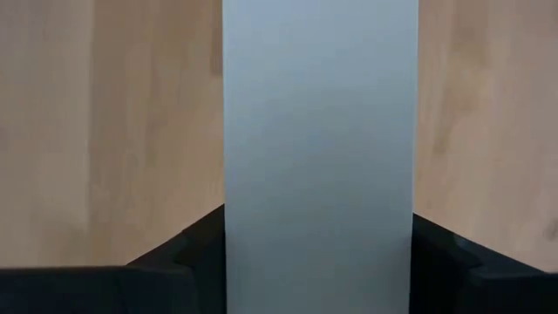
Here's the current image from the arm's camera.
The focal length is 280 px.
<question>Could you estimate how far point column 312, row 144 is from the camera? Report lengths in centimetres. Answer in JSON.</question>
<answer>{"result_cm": 7.1}</answer>
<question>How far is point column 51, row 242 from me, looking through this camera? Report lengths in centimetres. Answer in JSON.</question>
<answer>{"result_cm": 21.1}</answer>
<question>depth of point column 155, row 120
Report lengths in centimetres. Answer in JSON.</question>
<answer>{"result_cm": 20.4}</answer>
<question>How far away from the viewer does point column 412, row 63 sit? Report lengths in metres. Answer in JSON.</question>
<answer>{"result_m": 0.070}</answer>
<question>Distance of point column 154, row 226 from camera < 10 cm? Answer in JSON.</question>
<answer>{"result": false}</answer>
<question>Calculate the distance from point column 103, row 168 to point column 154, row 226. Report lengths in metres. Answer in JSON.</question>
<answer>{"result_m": 0.056}</answer>
